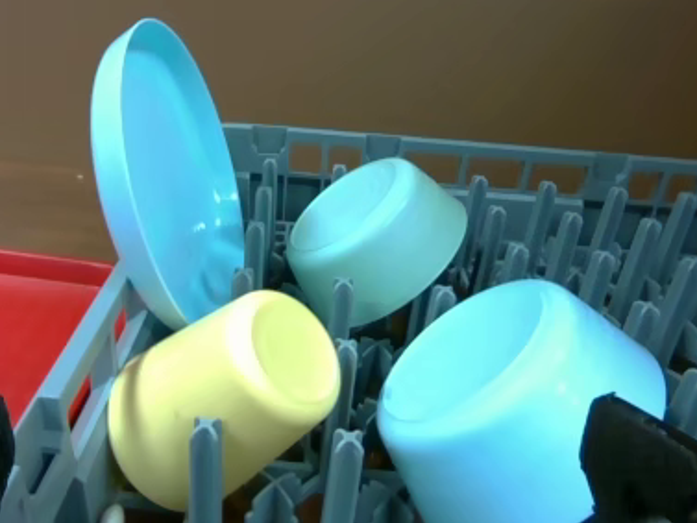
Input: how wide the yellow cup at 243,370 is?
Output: 6.2 centimeters
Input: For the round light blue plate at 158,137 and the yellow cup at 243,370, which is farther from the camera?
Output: The round light blue plate
